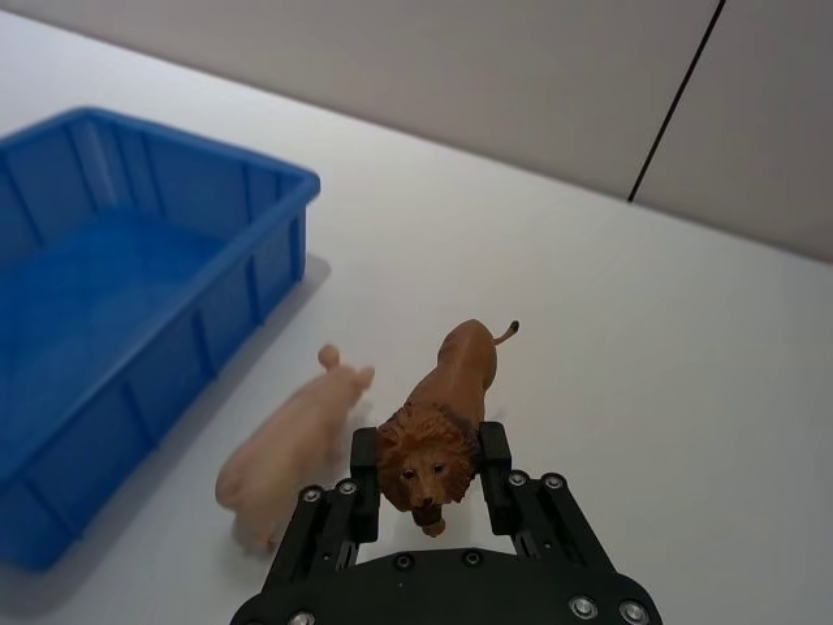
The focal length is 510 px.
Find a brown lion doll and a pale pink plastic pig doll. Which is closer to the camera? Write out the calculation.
Brown lion doll: at (430, 448), depth ≈ 15.9 cm
Pale pink plastic pig doll: at (262, 478), depth ≈ 19.0 cm
Comparison: 15.9 < 19.0
Closer: brown lion doll
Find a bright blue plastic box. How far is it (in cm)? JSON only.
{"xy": [151, 240], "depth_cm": 35.2}
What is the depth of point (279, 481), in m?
0.19
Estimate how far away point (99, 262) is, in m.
0.33
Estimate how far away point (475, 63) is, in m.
0.48
